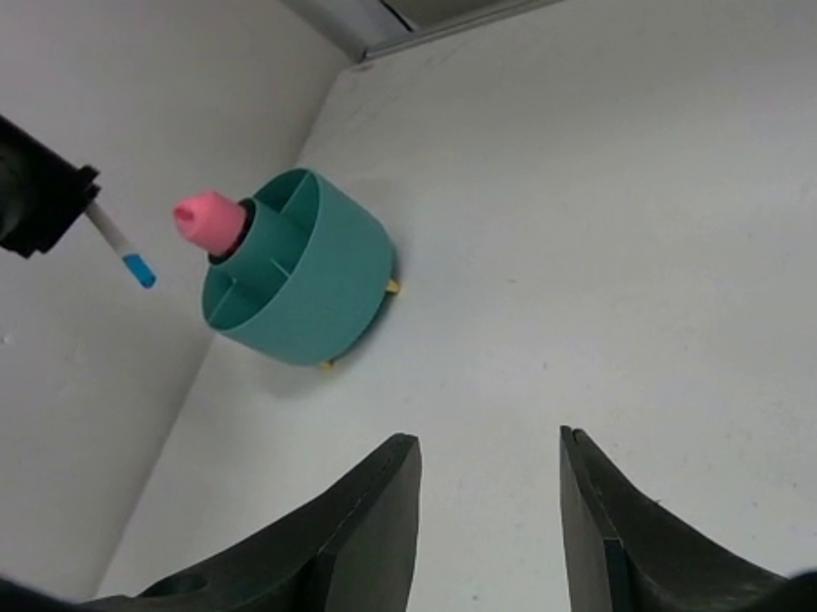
The gripper must shift which way to line up with the pink stub, left or right? Answer in a sentence. Answer: The answer is left.
How far past the fingertips, in the pointing direction, is the pink stub? Tell me briefly. Answer: About 12.7 in, forward only.
Is the teal cup less than 7 in away from the gripper tips or not? Return a boolean. Answer: false
